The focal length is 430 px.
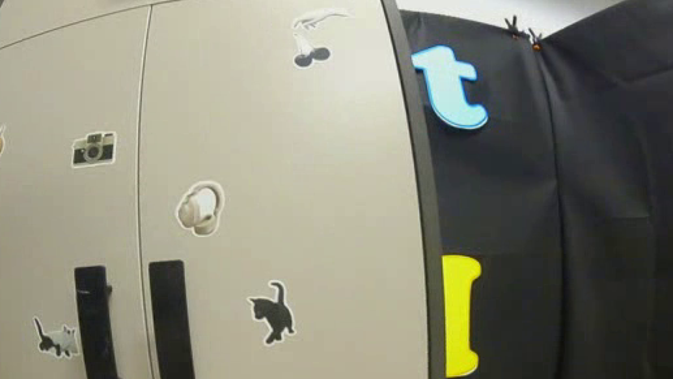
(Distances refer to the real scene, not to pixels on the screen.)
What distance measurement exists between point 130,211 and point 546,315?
931mm

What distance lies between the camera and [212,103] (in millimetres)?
374

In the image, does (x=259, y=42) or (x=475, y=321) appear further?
(x=475, y=321)

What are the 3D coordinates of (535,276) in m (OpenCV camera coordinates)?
(0.485, 0.212, 0.907)

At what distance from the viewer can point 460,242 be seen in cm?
92.4

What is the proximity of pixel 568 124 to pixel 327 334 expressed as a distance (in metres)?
0.983

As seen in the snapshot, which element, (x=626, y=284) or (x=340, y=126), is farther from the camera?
(x=626, y=284)

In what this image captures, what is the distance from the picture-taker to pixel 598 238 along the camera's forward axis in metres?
0.862

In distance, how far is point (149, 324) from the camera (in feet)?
1.047

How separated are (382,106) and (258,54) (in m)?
0.133

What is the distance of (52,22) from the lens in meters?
0.392

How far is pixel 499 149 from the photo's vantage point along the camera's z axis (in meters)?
0.996

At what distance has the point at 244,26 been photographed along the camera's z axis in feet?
1.308

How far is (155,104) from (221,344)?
261 mm

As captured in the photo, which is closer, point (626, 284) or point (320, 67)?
point (320, 67)

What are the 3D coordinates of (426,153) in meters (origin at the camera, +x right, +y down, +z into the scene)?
(0.081, -0.040, 0.374)

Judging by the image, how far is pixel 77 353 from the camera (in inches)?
11.98

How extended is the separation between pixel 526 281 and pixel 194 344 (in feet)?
2.723

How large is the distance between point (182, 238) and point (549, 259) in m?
0.883

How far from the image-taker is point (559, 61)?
40.88 inches

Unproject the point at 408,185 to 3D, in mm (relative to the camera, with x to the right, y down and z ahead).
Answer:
(63, -5, 366)
